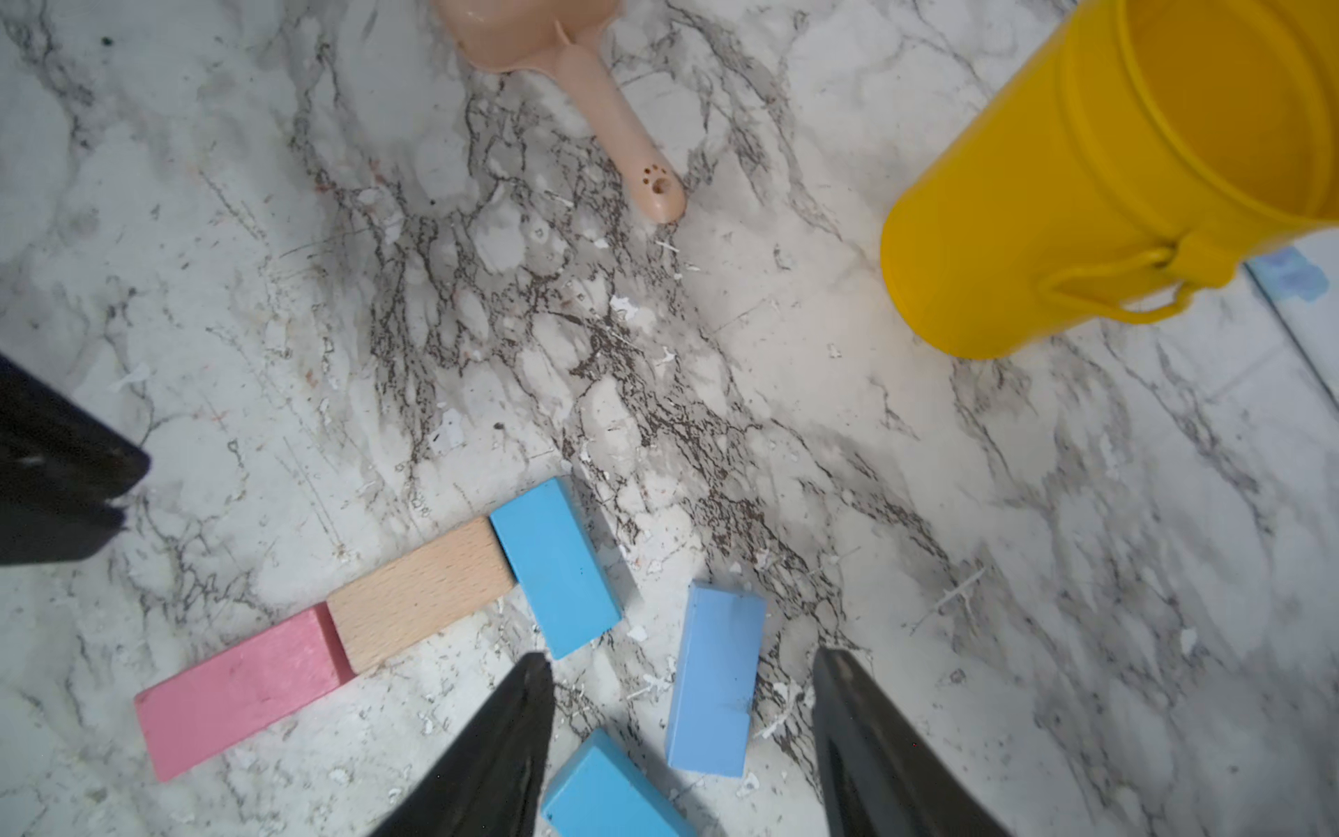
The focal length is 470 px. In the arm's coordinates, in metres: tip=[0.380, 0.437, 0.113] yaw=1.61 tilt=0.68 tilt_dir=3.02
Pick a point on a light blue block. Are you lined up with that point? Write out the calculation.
Light blue block: at (602, 800)
Going straight down, the gripper lands at: (642, 599)
Error right in the image ≈ -0.014 m
Error up in the image ≈ -0.063 m
Image right, in the arm's axes = (cos(yaw), sin(yaw)) = (cos(1.61), sin(1.61)) = (-0.039, 0.999)
Image up, in the arm's axes = (-sin(yaw), cos(yaw)) = (-0.999, -0.039)
Move = error right × image right + error up × image up = -0.014 × (-0.039, 0.999) + (-0.063) × (-0.999, -0.039) = (0.063, -0.012) m
Goal = tip + move = (0.380, 0.437) + (0.063, -0.012) = (0.443, 0.425) m
Distance to move = √(0.063² + (-0.012)²) = 0.064 m
Lined up (within 0.02 m)? 0.064 ≥ 0.02, so no
